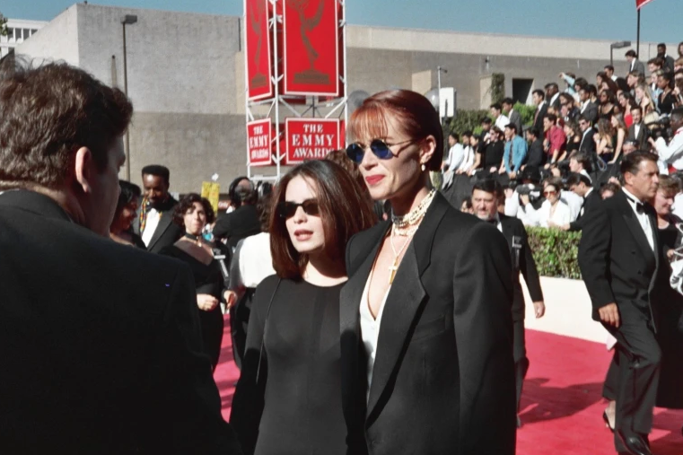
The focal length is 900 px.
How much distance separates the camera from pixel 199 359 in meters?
1.48

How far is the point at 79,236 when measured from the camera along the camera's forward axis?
1.47m

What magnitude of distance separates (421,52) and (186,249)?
3626 cm

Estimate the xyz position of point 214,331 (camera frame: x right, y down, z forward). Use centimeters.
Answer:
(-91, 75, 652)

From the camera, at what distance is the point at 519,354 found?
7.16 metres

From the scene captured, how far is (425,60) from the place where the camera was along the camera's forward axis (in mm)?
41966

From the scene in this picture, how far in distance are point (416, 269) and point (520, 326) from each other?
4412mm

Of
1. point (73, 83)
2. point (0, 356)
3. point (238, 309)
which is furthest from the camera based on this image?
point (238, 309)

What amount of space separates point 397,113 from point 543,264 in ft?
35.4

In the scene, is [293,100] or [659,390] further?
[293,100]

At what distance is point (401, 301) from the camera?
3.09m

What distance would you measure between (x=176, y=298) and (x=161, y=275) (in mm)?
45

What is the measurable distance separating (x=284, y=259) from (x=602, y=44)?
158ft

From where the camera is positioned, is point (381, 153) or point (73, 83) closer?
point (73, 83)

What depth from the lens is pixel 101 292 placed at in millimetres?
1430

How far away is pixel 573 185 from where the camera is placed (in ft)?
49.2

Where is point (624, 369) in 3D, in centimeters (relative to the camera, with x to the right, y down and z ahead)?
(198, 99, 631)

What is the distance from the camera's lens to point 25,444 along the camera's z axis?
1.39 meters

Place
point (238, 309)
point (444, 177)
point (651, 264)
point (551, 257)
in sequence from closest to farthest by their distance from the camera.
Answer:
point (238, 309) < point (651, 264) < point (551, 257) < point (444, 177)

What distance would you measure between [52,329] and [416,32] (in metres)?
44.1

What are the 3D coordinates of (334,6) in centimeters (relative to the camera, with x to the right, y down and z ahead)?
(-18, -564, 2303)

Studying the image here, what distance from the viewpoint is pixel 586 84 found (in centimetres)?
2114

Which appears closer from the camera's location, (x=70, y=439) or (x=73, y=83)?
(x=70, y=439)
